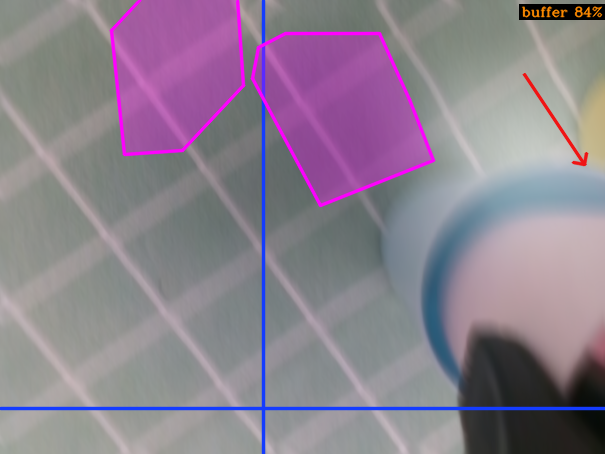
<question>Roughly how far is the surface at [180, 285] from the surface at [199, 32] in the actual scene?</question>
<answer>10.2 centimetres</answer>
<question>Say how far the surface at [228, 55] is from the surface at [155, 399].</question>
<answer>14.4 centimetres</answer>
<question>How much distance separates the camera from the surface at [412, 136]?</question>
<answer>23.9 centimetres</answer>
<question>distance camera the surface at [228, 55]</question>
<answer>23.0 centimetres</answer>
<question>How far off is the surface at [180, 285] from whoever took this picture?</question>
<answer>23.5 centimetres</answer>
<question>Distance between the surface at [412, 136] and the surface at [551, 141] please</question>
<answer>5.8 centimetres</answer>
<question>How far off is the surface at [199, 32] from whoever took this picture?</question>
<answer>22.8 centimetres</answer>
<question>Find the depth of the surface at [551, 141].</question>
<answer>24.2 centimetres</answer>
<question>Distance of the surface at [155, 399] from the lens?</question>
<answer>23.9 centimetres</answer>
